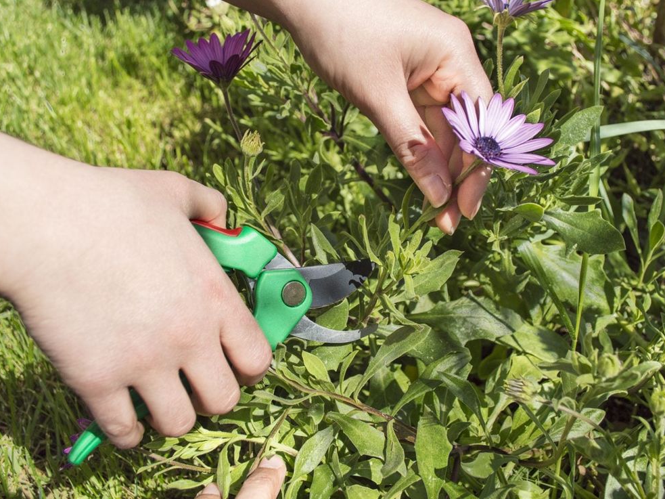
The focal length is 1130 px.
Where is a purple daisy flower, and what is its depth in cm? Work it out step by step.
Pixel: (496, 133)
Edges: (444, 107), (555, 164)
Span in pixels = sqrt((555 - 444)**2 + (164 - 107)**2) = 125 px
Physical span ~ 6.3 cm
Distance from the camera = focal length * physical span / span in pixels = 1130 * 6.3 / 125 = 57.0 cm
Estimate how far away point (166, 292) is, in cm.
49.1
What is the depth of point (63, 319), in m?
0.482
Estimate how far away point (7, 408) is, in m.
0.739
